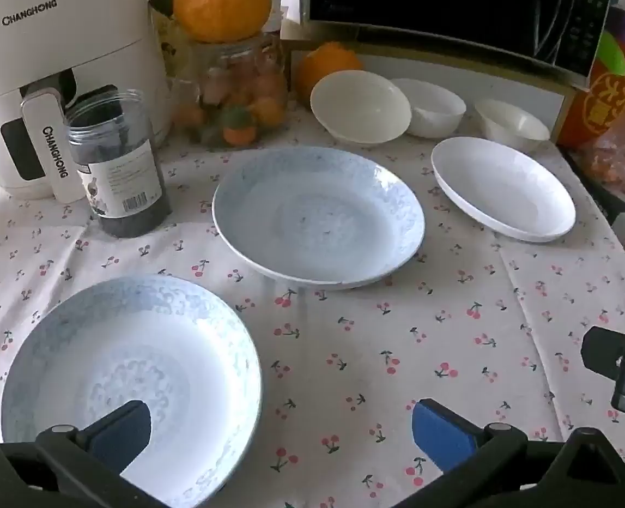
In this photo, of the spot at pixel (7, 144) and the spot at pixel (42, 18), the one closer to the camera is the spot at pixel (42, 18).
Between the spot at pixel (473, 473) and the spot at pixel (17, 140), the nearer to the camera turns out to be the spot at pixel (473, 473).
In camera coordinates, the spot at pixel (131, 297) has a depth of 271 millimetres.
The spot at pixel (131, 297) and the spot at pixel (83, 376) sit about 67 millimetres from each other.
